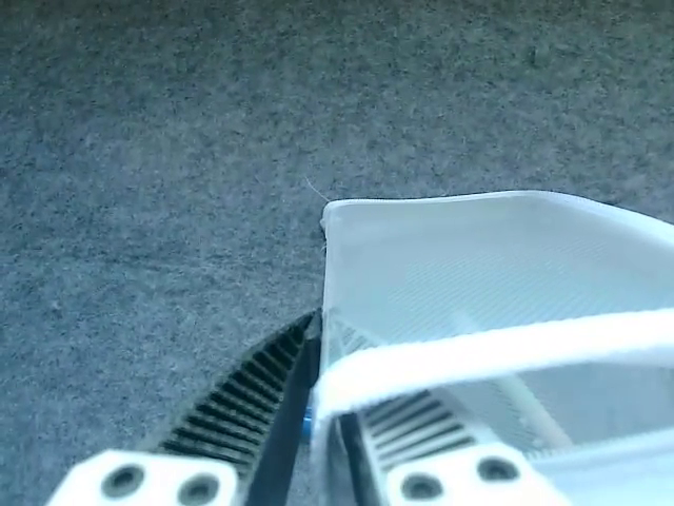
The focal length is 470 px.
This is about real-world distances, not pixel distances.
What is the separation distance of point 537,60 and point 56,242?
32.5 centimetres

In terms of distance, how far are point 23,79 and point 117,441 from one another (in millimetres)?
260

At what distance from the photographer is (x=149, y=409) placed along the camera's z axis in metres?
0.26

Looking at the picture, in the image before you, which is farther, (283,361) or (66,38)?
(66,38)

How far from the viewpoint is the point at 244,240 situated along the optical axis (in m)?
0.29

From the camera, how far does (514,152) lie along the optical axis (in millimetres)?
284

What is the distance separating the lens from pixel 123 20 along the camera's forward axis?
34.3 centimetres

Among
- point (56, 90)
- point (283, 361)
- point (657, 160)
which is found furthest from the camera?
point (56, 90)

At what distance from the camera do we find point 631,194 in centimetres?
27.3

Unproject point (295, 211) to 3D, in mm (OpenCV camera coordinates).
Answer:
(-26, -24, 299)

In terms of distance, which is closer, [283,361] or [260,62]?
[283,361]

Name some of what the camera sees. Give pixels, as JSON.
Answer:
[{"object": "translucent white zip pouch", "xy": [484, 284]}]

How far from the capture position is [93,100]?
1.085 ft

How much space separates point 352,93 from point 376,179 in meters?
0.07

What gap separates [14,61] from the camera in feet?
1.12

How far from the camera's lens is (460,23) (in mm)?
321

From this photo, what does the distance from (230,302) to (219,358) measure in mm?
33

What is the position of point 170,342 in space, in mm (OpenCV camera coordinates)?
(-96, 53, 274)
